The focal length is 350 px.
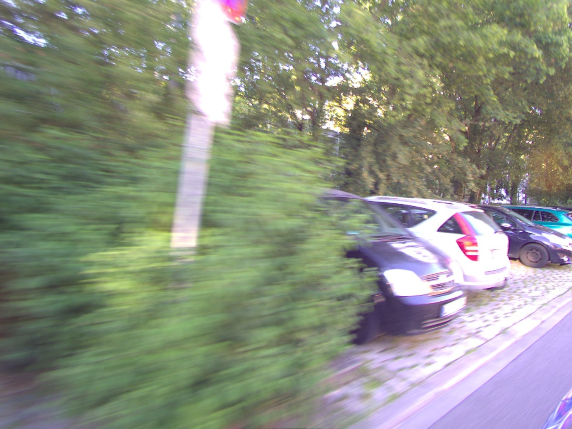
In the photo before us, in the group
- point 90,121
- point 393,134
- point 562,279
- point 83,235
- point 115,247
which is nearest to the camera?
point 83,235

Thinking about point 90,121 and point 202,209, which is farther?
point 90,121

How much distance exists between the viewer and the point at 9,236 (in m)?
2.55

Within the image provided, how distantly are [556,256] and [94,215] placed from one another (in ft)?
32.8

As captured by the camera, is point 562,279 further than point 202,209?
Yes

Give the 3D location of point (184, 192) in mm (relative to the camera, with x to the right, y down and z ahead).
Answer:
(-704, -145, 2493)

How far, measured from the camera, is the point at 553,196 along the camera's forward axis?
22049mm

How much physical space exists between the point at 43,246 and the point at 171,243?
2.95 ft

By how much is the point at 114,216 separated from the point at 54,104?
187cm

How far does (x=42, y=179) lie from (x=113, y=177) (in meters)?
0.59

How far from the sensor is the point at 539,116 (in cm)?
1428

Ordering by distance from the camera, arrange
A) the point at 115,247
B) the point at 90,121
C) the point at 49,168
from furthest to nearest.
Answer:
the point at 90,121 > the point at 49,168 > the point at 115,247

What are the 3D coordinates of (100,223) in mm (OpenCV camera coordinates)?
(-1493, 70, 2932)

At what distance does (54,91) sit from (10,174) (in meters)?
0.93

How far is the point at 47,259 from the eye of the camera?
97.0 inches

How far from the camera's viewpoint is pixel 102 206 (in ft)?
8.88

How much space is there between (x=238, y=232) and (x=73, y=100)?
3.20 m

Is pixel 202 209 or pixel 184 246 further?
pixel 184 246

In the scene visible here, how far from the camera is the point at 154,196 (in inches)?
97.6

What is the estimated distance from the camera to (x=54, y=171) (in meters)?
3.61

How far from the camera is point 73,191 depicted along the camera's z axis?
11.3 ft

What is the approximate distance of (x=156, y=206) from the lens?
8.22 feet

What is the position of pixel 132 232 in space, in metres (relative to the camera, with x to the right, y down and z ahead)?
(-1.18, 0.13, 2.78)
